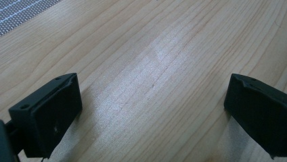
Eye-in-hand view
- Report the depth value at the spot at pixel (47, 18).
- ~0.124 m
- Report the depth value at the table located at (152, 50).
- ~0.114 m
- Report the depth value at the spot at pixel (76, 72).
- ~0.106 m
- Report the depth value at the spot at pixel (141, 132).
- ~0.091 m
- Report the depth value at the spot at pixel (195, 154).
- ~0.087 m
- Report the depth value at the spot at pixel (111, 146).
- ~0.088 m
